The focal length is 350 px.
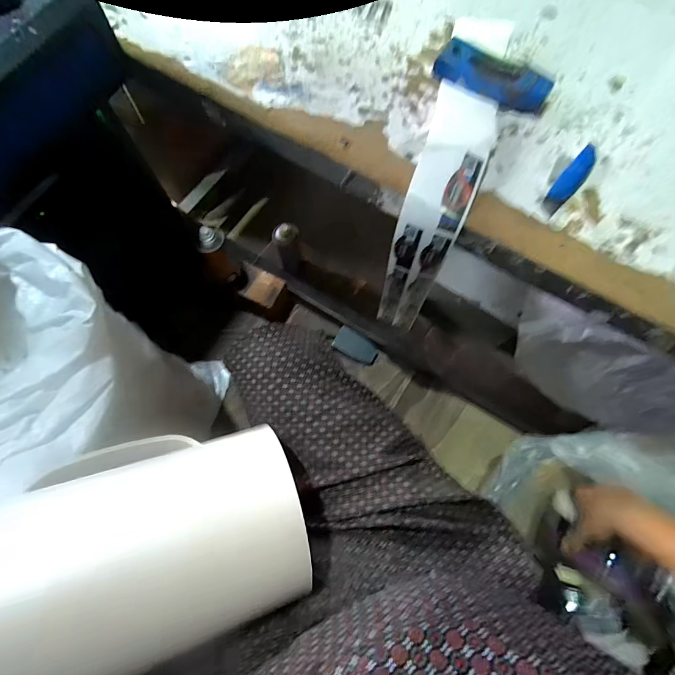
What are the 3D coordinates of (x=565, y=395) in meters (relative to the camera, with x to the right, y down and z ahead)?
(0.458, 0.116, 0.694)

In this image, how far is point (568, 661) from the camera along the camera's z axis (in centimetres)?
18.6

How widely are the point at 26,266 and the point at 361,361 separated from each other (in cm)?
66.6

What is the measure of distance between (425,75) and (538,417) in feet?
2.239

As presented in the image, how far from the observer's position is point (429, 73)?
1.440ft

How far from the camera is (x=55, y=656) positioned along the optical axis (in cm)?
33.1

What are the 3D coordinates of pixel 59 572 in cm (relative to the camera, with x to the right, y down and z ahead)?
(-28.7, 24.3, 35.7)

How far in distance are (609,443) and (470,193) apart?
1.578 feet

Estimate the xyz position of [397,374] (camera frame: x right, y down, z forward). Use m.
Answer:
(0.152, 0.094, 0.875)

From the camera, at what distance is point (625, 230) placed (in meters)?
0.367

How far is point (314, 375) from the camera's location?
41.6cm

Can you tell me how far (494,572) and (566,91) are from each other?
1.836 ft

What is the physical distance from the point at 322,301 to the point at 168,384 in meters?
0.405

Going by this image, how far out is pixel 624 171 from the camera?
392 millimetres

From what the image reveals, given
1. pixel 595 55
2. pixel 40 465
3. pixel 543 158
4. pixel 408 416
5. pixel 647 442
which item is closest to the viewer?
pixel 40 465

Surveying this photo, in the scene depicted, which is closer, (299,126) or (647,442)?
(299,126)

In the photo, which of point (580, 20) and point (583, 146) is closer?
point (583, 146)

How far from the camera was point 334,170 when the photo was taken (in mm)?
425

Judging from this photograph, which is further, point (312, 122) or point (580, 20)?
point (580, 20)

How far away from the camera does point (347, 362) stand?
889 mm

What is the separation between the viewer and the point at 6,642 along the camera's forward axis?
0.990ft

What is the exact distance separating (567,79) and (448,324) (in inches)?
22.90

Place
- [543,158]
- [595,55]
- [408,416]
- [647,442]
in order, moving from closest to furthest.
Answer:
[543,158]
[595,55]
[647,442]
[408,416]
